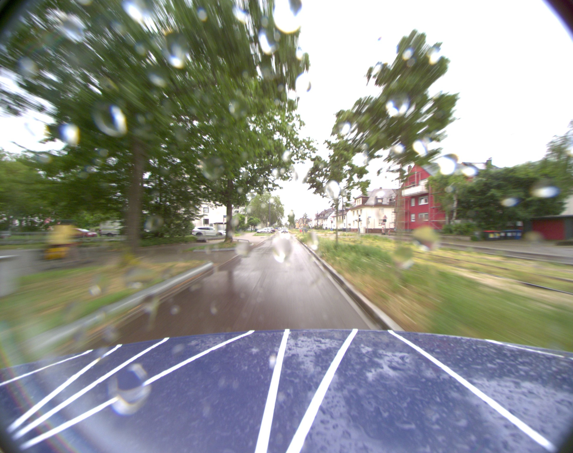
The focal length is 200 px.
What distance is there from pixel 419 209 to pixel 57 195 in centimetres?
4124

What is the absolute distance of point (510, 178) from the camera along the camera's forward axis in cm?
2060

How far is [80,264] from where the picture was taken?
7789 millimetres

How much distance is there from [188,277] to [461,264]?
11.5 metres

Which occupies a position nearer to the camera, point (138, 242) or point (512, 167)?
point (138, 242)

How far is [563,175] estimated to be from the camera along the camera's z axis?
13.5m

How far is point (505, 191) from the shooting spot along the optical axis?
66.8 feet

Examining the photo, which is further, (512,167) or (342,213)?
(342,213)

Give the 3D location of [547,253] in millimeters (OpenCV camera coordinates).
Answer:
(16335, 1561, 12656)

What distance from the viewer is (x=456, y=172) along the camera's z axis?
25.2 meters

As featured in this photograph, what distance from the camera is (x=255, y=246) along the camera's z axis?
18.4m

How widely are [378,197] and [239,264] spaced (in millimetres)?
48248

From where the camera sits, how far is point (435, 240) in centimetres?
2477

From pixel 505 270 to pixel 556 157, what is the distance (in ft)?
39.9

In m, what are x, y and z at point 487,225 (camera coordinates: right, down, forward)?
(22.21, -0.39, 22.41)

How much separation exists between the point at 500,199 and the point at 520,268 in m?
16.5

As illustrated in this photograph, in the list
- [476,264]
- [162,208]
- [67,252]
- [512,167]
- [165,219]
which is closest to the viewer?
[67,252]

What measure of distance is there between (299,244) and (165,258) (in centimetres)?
1156

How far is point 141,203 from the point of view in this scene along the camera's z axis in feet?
46.8

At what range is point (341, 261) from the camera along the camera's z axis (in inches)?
338

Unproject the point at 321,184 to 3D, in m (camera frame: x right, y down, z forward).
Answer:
(1.85, -2.41, 10.93)

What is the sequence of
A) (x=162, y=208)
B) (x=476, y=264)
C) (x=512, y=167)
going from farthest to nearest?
(x=512, y=167) > (x=162, y=208) > (x=476, y=264)

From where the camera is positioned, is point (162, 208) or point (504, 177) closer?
point (162, 208)
